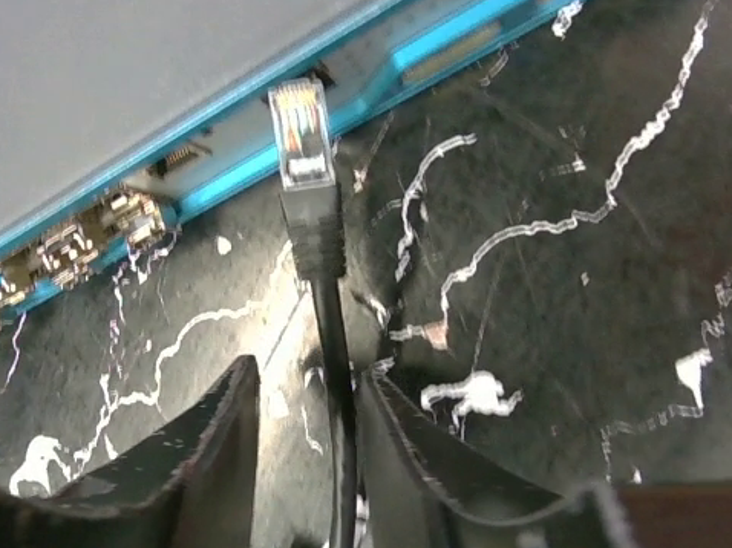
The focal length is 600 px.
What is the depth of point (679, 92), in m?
0.134
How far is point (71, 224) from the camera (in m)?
0.155
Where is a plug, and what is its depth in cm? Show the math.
Pixel: (303, 130)
Endpoints: (296, 81), (321, 278)
Apparent size = √((321 − 296)² + (278 − 81)²) = 199 px
True size ≈ 4.2 cm
Depth = focal length × true size / apparent size = 600 × 4.2 / 199 = 12.7 cm
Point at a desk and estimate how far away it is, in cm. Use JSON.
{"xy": [581, 283], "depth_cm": 14.2}
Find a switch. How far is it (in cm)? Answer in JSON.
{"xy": [45, 84], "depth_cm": 14.4}
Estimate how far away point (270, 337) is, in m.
0.171
